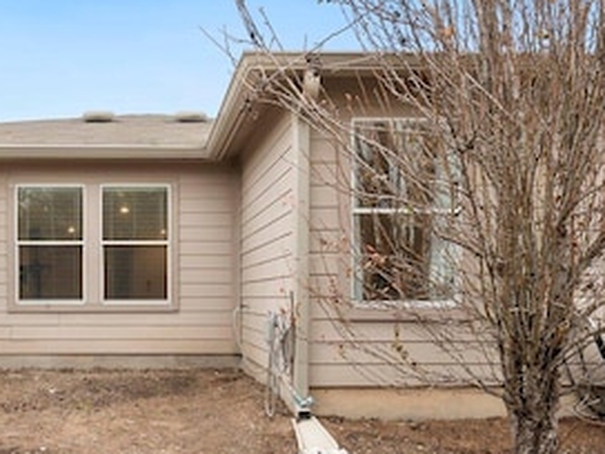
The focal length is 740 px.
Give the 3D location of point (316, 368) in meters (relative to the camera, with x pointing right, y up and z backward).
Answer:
(0.08, -1.07, -5.75)

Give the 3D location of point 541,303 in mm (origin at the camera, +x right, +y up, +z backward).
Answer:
(1222, -402, -4196)

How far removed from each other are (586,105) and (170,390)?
187 inches

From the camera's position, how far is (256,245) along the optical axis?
7453mm

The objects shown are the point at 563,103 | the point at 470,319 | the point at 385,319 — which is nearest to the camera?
the point at 563,103

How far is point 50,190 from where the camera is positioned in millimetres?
8371

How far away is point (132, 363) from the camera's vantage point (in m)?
8.44

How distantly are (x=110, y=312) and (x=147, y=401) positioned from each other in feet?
6.78

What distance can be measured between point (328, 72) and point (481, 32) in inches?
59.5

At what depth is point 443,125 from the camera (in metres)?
4.31

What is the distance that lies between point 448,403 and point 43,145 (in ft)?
16.6

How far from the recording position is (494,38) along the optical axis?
13.3ft

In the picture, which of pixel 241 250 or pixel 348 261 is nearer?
pixel 348 261

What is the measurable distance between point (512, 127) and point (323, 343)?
7.81 feet

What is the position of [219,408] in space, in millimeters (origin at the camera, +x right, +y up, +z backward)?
(-726, -1548, -6295)

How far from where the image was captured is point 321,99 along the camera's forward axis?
563cm

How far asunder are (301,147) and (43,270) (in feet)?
13.8

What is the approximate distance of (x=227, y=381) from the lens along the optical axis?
7.78 meters

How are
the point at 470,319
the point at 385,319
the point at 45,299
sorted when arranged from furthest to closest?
the point at 45,299 > the point at 385,319 > the point at 470,319

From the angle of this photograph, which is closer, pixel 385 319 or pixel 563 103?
pixel 563 103

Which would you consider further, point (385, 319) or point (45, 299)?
point (45, 299)

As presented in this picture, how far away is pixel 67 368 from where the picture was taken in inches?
327

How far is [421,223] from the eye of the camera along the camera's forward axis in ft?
15.3
